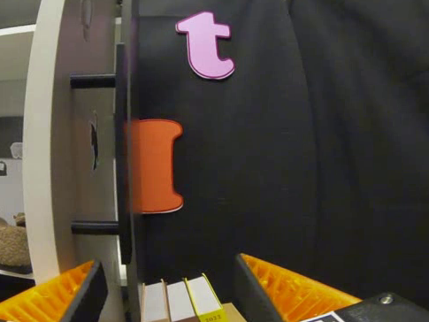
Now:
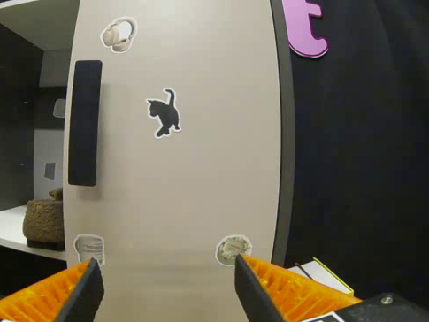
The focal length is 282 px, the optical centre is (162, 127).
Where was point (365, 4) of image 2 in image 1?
[279, 20]
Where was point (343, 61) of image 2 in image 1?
[251, 80]
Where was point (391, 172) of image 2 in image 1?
[310, 189]
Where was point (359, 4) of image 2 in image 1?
[273, 21]
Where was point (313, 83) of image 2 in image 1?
[216, 104]
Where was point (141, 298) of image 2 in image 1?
hidden
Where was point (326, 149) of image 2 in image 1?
[234, 169]
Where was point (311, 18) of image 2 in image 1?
[218, 39]
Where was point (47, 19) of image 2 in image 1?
out of view
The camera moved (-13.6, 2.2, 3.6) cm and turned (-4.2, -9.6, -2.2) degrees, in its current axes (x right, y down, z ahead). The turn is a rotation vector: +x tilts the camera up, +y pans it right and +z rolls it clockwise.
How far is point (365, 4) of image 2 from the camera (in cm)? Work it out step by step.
In image 1: (279, 20)
Lens distortion: too large to triangulate
Depth by eye ≈ 69.0 cm
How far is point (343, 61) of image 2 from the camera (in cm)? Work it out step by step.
In image 1: (251, 80)
Lens distortion: too large to triangulate
Depth by eye ≈ 70.6 cm
